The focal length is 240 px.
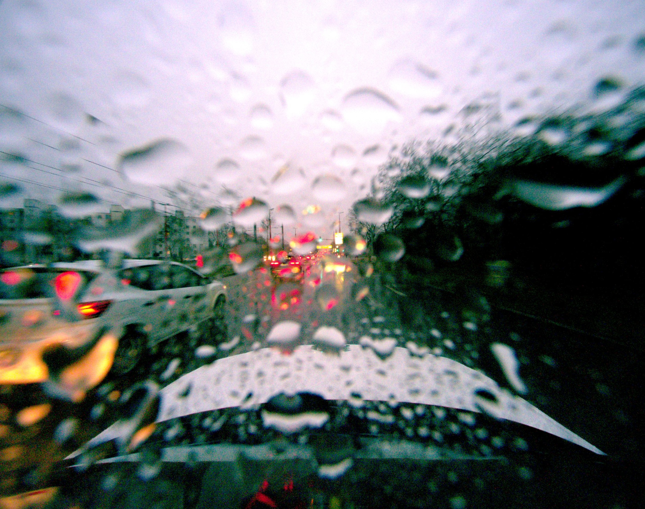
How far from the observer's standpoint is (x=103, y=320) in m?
2.70

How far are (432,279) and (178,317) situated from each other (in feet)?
37.1

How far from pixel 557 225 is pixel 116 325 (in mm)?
15116

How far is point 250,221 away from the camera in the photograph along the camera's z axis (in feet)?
93.4

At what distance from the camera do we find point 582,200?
9.94m

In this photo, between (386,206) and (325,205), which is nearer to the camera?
(386,206)

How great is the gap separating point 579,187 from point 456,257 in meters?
7.34

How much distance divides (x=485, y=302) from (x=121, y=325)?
8.18 metres

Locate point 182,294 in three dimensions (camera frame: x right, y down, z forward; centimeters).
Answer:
(-251, 71, 419)

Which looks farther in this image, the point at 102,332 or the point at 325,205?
the point at 325,205

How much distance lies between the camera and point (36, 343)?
83.3 inches

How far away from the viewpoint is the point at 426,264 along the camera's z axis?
745 inches

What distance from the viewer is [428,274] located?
15.0 m

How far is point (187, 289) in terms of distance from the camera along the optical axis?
434cm

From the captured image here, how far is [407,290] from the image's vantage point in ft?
33.1

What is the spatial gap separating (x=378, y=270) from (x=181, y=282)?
18.9m

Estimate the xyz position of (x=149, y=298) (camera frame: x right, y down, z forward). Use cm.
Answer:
(-254, 64, 346)

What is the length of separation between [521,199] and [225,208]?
2206 cm

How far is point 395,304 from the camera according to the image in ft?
24.2

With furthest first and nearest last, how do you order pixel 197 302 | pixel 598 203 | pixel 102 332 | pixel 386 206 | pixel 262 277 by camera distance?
pixel 386 206, pixel 262 277, pixel 598 203, pixel 197 302, pixel 102 332

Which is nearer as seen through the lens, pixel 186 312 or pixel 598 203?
pixel 186 312

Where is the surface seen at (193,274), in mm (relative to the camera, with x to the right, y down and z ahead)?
(-2416, 381, 4385)

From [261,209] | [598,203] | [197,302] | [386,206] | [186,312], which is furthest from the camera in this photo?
[261,209]
